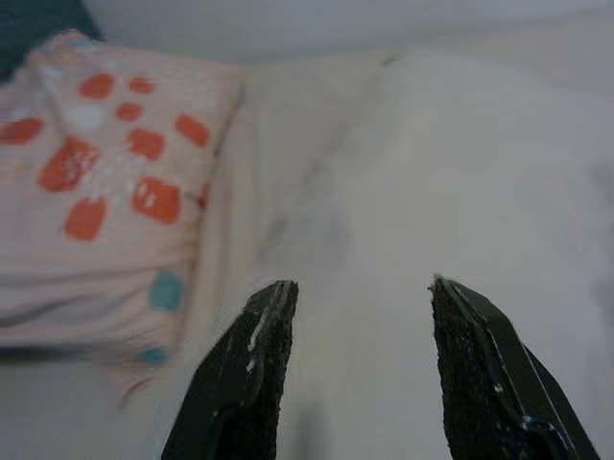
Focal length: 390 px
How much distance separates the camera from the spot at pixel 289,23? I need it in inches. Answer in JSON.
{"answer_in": 34.9}
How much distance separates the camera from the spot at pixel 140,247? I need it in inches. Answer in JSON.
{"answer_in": 18.8}
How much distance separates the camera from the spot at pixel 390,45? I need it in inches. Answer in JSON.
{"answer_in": 35.3}
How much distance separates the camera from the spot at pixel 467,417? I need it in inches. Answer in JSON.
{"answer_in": 3.2}
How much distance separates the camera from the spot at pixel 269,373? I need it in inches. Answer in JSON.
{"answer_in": 3.2}
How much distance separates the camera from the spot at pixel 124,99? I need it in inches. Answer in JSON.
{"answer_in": 23.7}
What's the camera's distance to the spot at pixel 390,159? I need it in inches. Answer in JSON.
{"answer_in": 14.6}
